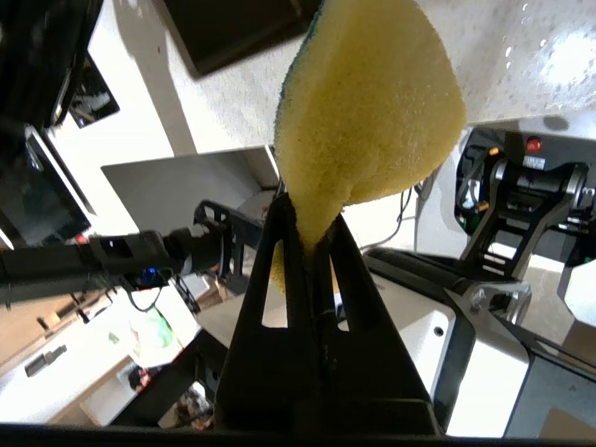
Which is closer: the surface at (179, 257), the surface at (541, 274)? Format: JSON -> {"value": "surface at (179, 257)"}
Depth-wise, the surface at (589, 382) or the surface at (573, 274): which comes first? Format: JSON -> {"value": "surface at (589, 382)"}
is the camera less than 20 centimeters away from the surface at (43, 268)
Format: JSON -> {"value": false}
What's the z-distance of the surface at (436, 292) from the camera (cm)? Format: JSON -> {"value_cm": 50.3}
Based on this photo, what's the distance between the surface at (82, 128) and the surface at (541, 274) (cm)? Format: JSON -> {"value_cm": 126.5}
